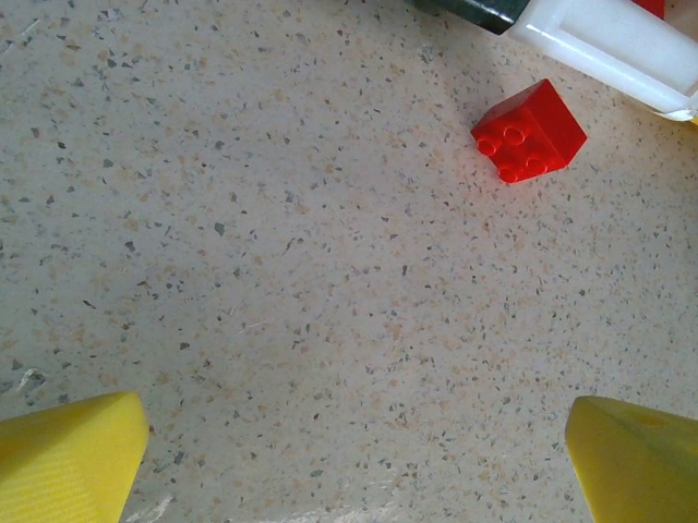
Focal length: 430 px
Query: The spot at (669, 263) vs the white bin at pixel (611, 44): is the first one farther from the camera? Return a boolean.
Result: true
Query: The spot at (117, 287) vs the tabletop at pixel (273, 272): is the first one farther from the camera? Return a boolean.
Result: false
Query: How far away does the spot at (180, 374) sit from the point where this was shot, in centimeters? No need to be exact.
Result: 13 cm
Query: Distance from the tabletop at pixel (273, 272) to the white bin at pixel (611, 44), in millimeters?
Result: 169 mm
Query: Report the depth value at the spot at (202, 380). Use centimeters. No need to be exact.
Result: 14 cm
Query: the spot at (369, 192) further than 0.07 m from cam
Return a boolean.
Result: true
